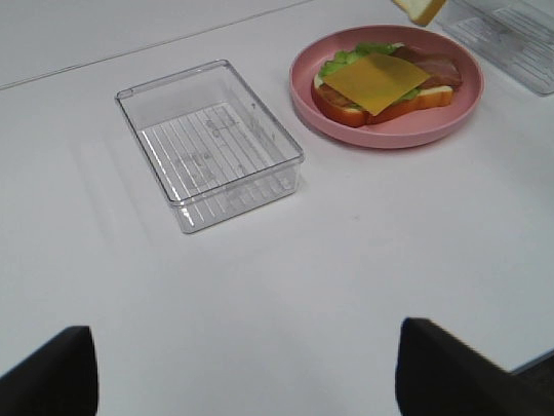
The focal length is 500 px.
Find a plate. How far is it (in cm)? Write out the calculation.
Position in the image: (422, 127)
Edge pixels: (290, 86), (483, 86)
Size in the image = 483 - 290 = 193 px
Physical size ≈ 20.6 cm
Depth = focal length · physical size / size in the image = 500 · 20.6 / 193 = 53.4 cm
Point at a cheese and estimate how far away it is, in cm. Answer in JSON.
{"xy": [379, 79], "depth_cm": 55.8}
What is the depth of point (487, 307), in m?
0.40
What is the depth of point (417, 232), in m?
0.46
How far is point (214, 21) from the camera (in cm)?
73.7
